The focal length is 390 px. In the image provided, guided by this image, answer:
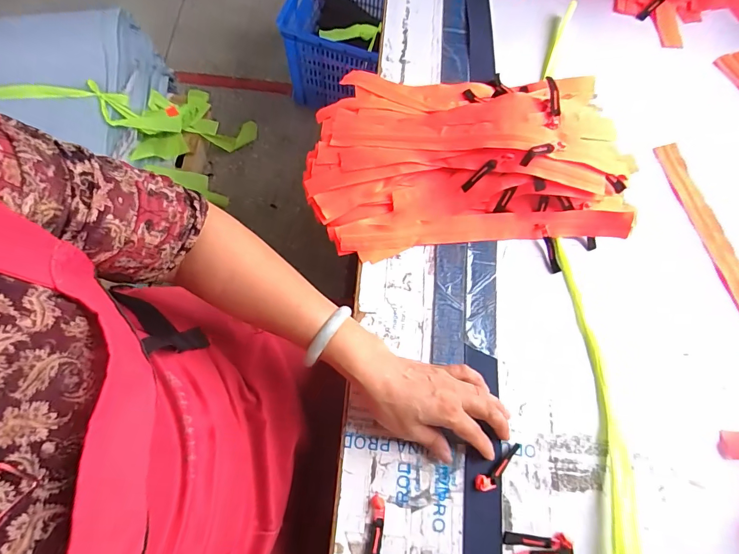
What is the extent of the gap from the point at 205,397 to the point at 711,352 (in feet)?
1.842

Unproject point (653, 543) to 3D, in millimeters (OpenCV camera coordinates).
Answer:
(284, 267, 386)

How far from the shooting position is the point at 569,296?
0.467 m

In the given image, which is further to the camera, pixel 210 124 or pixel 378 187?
pixel 210 124

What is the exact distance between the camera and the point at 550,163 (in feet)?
1.402

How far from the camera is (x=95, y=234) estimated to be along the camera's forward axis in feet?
0.860

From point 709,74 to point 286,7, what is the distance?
1.141 m

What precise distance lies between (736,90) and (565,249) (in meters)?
0.396

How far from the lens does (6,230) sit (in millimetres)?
202

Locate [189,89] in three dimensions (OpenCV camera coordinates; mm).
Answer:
(-605, -630, 1301)

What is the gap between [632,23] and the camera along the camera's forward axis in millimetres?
616

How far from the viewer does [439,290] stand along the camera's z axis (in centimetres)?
45.7

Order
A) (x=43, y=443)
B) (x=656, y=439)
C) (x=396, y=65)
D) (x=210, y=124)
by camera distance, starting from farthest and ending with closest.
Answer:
(x=210, y=124) → (x=396, y=65) → (x=656, y=439) → (x=43, y=443)

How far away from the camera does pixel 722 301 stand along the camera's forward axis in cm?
46.8

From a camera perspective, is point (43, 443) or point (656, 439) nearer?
point (43, 443)

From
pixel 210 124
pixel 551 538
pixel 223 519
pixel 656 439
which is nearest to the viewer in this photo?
pixel 223 519

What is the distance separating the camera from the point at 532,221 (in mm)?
477

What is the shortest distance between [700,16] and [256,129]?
1.195m

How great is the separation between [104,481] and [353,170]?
0.382 meters

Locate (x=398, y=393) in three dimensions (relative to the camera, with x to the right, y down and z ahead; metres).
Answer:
(0.027, 0.109, 0.361)

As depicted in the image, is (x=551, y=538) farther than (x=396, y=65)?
No

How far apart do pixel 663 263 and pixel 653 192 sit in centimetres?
10.0

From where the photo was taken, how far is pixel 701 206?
50.4 centimetres
